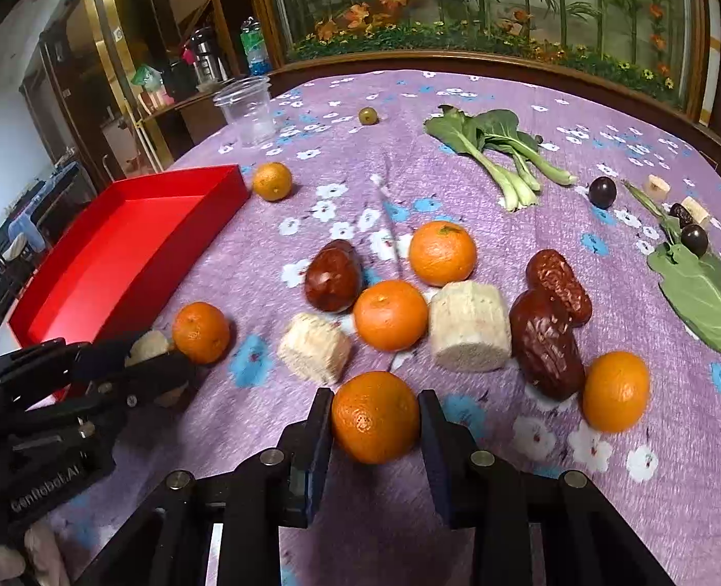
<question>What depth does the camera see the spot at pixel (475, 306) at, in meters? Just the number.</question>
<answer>0.122</answer>
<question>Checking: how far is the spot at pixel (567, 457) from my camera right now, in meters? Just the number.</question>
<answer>0.099</answer>
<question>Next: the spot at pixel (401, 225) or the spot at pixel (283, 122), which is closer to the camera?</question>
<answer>spot at pixel (401, 225)</answer>
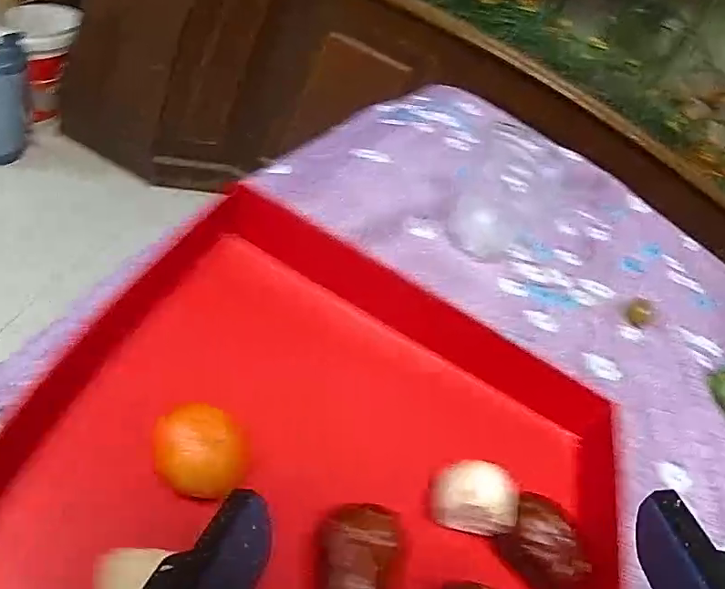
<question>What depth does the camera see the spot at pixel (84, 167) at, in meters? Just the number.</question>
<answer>1.510</answer>
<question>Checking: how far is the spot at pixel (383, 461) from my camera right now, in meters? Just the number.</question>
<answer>0.236</answer>
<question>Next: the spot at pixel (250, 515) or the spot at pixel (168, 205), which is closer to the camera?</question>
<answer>spot at pixel (250, 515)</answer>
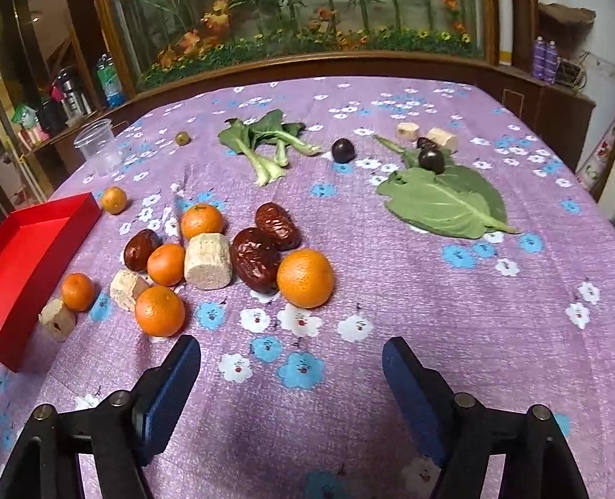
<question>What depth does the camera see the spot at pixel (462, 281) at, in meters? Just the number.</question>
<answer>0.185</answer>
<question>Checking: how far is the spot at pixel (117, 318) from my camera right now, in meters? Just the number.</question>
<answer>0.193</answer>
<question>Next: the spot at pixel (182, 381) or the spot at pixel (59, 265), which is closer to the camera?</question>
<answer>spot at pixel (182, 381)</answer>
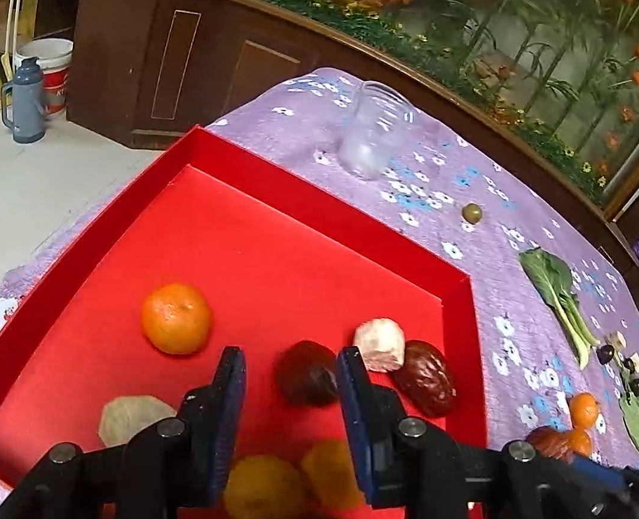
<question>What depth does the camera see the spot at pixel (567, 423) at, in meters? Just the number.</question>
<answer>0.256</answer>
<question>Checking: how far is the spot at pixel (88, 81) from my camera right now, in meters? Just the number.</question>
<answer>1.216</answer>
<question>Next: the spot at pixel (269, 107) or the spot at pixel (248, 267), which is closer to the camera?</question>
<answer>spot at pixel (248, 267)</answer>
